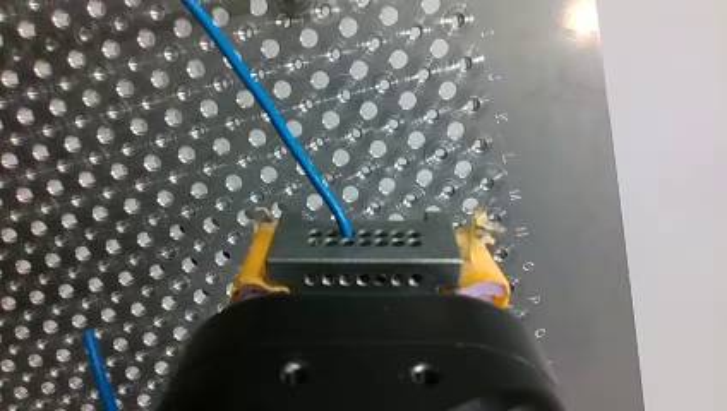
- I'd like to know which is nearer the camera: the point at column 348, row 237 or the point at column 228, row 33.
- The point at column 348, row 237
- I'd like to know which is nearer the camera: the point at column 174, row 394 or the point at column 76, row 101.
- The point at column 174, row 394
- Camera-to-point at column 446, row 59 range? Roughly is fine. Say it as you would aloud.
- Ten inches
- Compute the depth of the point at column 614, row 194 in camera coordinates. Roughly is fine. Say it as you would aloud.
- Ten inches
